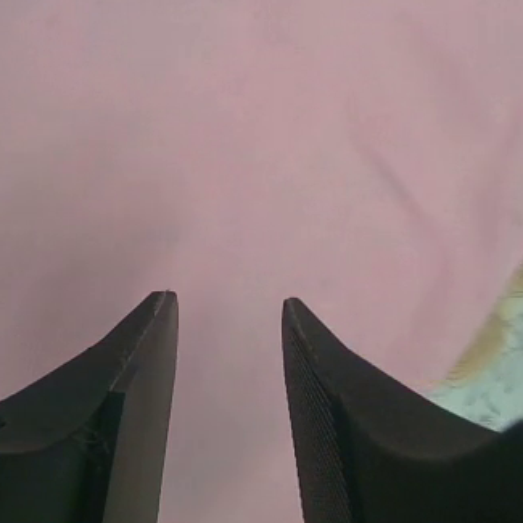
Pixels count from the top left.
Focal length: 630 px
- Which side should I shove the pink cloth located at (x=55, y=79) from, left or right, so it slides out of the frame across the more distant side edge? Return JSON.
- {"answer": "left"}
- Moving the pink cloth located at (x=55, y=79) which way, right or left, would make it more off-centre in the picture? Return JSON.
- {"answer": "left"}
